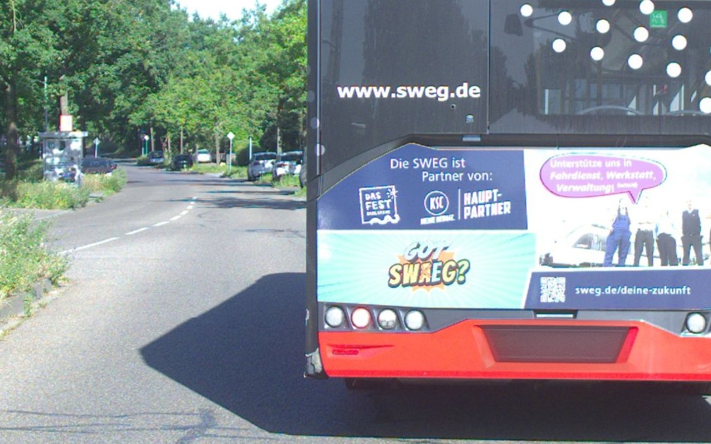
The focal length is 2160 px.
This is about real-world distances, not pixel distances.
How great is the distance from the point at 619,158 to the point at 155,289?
13.9 m

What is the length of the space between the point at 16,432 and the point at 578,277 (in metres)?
3.30

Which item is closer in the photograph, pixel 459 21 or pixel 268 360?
pixel 459 21

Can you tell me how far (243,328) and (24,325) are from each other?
1.94 meters

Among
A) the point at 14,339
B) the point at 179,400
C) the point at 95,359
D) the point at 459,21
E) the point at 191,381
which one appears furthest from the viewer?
the point at 14,339

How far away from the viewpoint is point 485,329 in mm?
10614

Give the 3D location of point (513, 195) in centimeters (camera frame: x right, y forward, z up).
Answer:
(77, 1056, 13)

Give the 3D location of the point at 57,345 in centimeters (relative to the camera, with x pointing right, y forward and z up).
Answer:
(-235, 1708, -97)

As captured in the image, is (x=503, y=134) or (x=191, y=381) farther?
(x=191, y=381)

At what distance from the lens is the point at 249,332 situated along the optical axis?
18596mm

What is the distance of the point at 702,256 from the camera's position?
1056 cm

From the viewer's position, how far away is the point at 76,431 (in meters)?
11.9

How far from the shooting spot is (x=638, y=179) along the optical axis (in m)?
10.5

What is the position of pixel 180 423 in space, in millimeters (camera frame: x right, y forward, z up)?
(-999, 12381, -1146)

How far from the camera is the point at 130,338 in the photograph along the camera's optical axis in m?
17.9

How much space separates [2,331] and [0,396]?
452 cm

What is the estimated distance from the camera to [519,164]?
417 inches

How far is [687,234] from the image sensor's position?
1056 cm

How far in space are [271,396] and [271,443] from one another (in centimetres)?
238

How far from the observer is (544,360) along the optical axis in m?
10.7

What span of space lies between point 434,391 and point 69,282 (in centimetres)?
1278

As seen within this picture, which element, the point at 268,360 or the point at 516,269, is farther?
the point at 268,360

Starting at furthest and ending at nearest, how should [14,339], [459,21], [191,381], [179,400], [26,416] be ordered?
[14,339], [191,381], [179,400], [26,416], [459,21]
